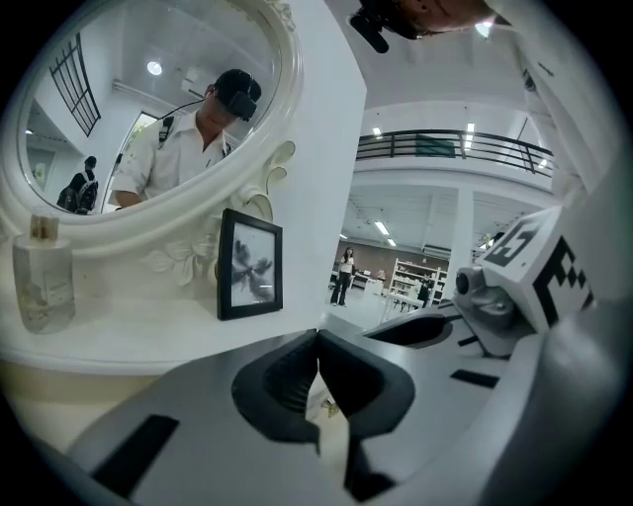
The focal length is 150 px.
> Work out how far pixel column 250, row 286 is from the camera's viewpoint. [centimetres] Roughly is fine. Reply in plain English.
Maybe 21 cm.
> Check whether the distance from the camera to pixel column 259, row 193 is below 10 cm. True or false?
False
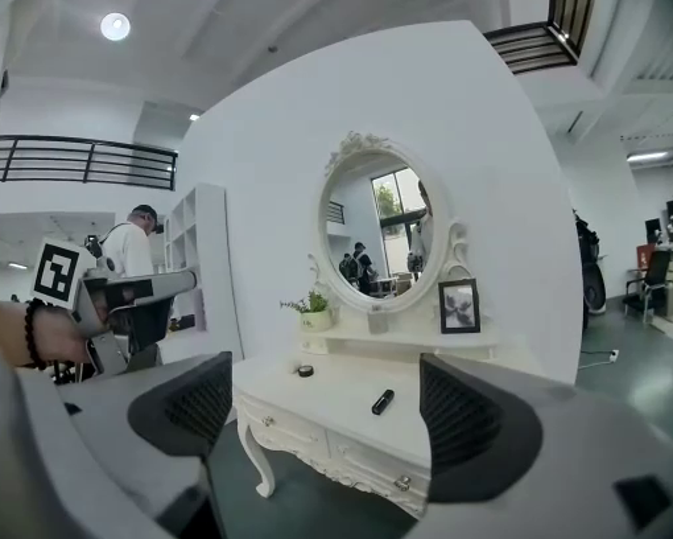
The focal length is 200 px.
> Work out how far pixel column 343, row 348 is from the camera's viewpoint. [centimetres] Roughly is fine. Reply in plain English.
Maybe 76 cm.
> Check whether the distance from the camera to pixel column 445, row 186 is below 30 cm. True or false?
False
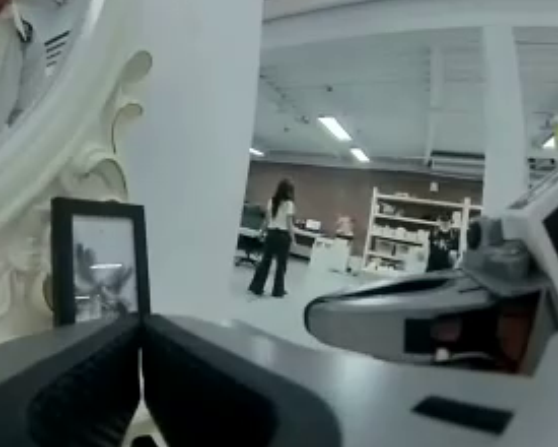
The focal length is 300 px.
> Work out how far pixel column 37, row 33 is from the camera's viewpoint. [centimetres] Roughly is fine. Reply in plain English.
Maybe 19 cm.
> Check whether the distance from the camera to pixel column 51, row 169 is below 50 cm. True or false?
True
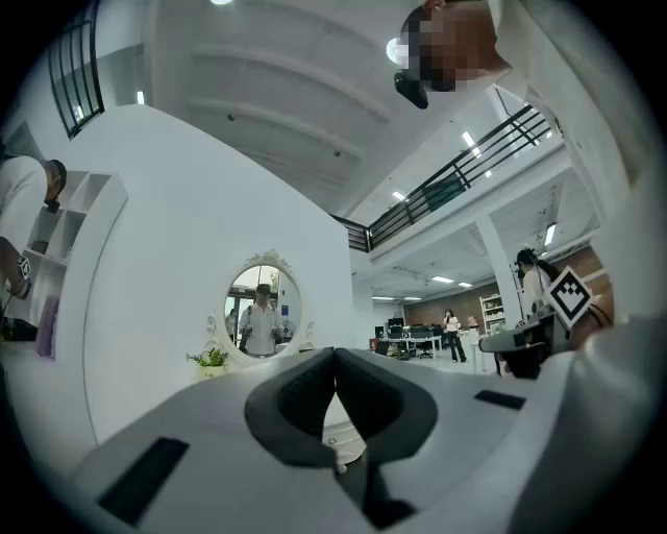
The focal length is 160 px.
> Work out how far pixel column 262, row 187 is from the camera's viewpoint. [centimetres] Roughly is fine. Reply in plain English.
Maybe 119 cm.
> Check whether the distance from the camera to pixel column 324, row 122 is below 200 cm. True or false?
False
